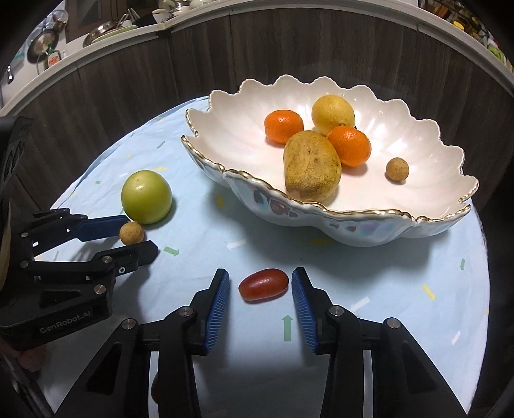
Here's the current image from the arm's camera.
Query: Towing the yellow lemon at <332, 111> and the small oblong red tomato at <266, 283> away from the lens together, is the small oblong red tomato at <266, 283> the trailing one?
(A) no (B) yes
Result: B
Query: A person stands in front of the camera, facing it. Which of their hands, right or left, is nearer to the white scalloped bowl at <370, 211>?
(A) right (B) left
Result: B
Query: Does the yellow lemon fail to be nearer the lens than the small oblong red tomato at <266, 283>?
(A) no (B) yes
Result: B
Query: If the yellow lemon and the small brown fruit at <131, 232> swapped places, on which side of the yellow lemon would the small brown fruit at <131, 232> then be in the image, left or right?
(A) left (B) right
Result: B
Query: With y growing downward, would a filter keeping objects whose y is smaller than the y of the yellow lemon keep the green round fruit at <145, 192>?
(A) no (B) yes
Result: A
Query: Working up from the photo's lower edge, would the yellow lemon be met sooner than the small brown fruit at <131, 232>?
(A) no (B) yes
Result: A
